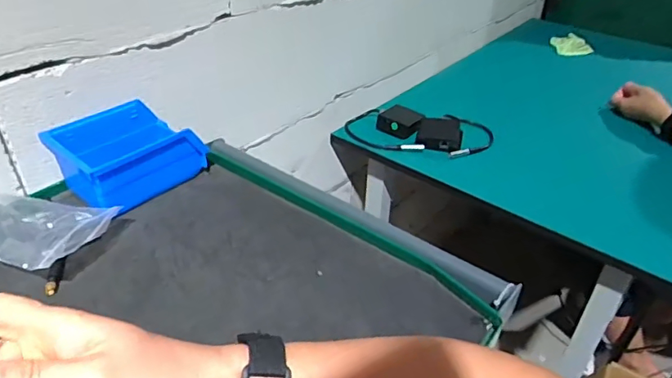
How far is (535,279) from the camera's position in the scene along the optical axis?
1.373 m

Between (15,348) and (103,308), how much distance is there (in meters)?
0.173

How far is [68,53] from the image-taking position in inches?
20.79

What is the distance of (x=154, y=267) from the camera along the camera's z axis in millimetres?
474

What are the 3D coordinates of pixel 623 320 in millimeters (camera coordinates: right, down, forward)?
(657, 300, 1158)

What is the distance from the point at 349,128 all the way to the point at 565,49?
84.9 centimetres

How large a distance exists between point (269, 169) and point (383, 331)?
0.296 m

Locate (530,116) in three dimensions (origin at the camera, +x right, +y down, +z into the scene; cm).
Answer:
(44.2, -16.4, 114.8)

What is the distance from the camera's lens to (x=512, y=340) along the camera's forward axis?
1.461 metres

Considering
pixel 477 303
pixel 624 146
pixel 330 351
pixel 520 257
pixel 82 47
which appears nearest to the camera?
pixel 330 351

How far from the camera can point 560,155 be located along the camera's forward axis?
110.7 cm

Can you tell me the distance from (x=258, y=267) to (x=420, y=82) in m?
1.036

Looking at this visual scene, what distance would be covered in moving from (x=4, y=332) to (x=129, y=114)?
37.6 centimetres

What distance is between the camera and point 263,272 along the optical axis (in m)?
0.471

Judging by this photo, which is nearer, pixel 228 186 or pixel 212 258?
pixel 212 258

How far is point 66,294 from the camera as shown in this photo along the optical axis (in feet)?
1.467

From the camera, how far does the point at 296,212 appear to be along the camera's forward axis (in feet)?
1.785

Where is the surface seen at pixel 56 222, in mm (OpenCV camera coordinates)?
(-273, 32, 495)

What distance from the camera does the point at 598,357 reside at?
1.256 metres

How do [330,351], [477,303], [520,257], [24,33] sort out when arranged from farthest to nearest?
[520,257] > [24,33] > [477,303] > [330,351]

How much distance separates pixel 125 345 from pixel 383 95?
1.295 meters

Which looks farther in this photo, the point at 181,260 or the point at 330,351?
the point at 181,260

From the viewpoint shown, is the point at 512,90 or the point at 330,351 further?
the point at 512,90
